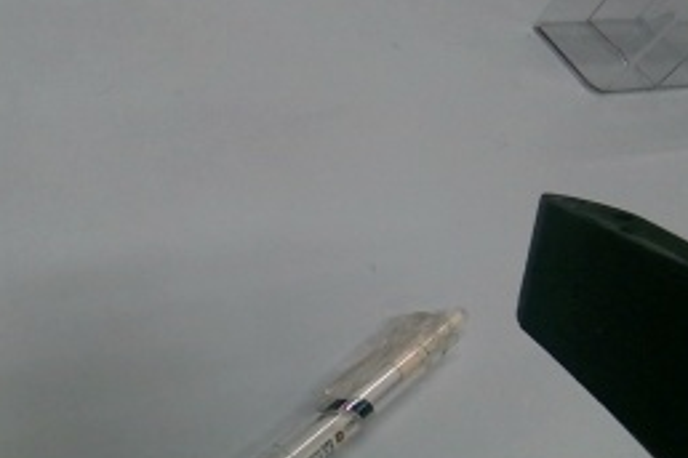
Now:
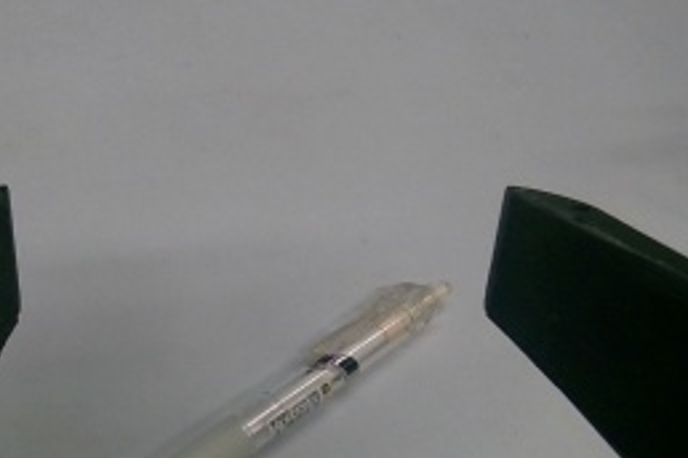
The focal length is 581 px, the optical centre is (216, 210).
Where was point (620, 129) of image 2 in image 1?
[633, 128]
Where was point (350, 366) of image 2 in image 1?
[364, 409]
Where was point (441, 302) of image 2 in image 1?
[458, 330]
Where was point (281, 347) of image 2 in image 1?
[290, 391]
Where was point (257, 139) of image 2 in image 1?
[254, 167]
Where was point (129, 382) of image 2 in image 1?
[131, 441]
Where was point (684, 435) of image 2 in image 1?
on the gripper
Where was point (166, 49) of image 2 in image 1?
[156, 77]
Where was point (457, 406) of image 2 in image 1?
[481, 443]
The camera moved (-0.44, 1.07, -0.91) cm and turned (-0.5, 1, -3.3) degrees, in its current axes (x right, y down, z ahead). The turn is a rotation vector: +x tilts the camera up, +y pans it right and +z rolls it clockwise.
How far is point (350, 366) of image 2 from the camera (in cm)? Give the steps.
Same point in image 1: (364, 409)
Lens distortion: small
With the camera's turn undone = (364, 409) rotated by (0.5, -1, 3.3) degrees = (341, 410)
Disparity in y = 410 - 366 = 44 px
Pixels from centre = 410 - 210 = 200 px
Depth = (focal length * move down - pixels from centre * move ahead) / disparity = (581 * 1.07 - 200 * (-0.91)) / 44 = (621.67 - (-182)) / 44 = 803.67 / 44 = 18.3 cm
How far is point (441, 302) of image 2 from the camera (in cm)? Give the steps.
Same point in image 1: (458, 330)
Lens distortion: small
With the camera's turn undone = (458, 330) rotated by (0.5, -1, 3.3) degrees = (439, 337)
Disparity in y = 337 - 302 = 35 px
Pixels from centre = 337 - 210 = 127 px
Depth = (focal length * move down - pixels from centre * move ahead) / disparity = (581 * 1.07 - 127 * (-0.91)) / 35 = (621.67 - (-115.57)) / 35 = 737.24 / 35 = 21.1 cm
